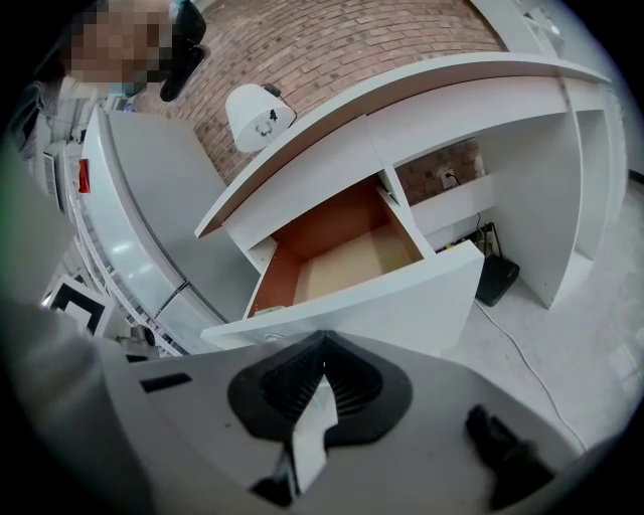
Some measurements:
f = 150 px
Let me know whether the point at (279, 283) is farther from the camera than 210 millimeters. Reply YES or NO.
YES.
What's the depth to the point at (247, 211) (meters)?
About 0.260 meters.
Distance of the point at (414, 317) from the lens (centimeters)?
About 9.9 centimeters.
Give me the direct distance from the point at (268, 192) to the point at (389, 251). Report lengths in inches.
About 9.7 inches.
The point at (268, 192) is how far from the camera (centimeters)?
About 23.5 centimeters.
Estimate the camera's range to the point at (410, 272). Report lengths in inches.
About 3.7 inches.
